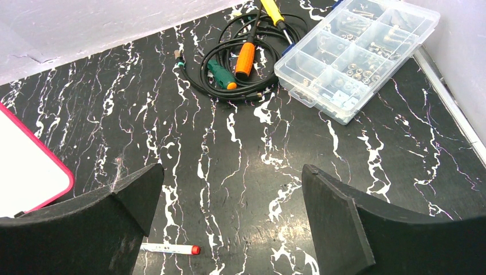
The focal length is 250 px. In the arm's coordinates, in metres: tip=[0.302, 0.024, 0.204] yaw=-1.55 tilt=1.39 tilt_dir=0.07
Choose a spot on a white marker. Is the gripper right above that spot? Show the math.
White marker: pixel (156, 247)
Where the gripper would land: (278, 225)
Error right in the image ≈ -0.163 m
Error up in the image ≈ -0.021 m
Image right, in the arm's axes = (cos(yaw), sin(yaw)) = (cos(-1.55), sin(-1.55)) = (0.021, -1.000)
Image up, in the arm's axes = (-sin(yaw), cos(yaw)) = (1.000, 0.021)
Move = error right × image right + error up × image up = -0.163 × (0.021, -1.000) + (-0.021) × (1.000, 0.021) = (-0.024, 0.163) m
Target = tip + move = (0.302, 0.024) + (-0.024, 0.163) = (0.278, 0.187) m
Distance to move = √((-0.024)² + 0.163²) = 0.165 m
Lined up (within 0.02 m)? 0.165 ≥ 0.02, so no
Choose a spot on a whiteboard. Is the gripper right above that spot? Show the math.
Whiteboard: pixel (36, 177)
Where the gripper would land: (278, 225)
Error right in the image ≈ -0.353 m
Error up in the image ≈ 0.079 m
Image right, in the arm's axes = (cos(yaw), sin(yaw)) = (cos(-1.55), sin(-1.55)) = (0.021, -1.000)
Image up, in the arm's axes = (-sin(yaw), cos(yaw)) = (1.000, 0.021)
Move = error right × image right + error up × image up = -0.353 × (0.021, -1.000) + 0.079 × (1.000, 0.021) = (0.072, 0.355) m
Target = tip + move = (0.302, 0.024) + (0.072, 0.355) = (0.374, 0.379) m
Distance to move = √(0.072² + 0.355²) = 0.362 m
Lined up (within 0.02 m)? 0.362 ≥ 0.02, so no
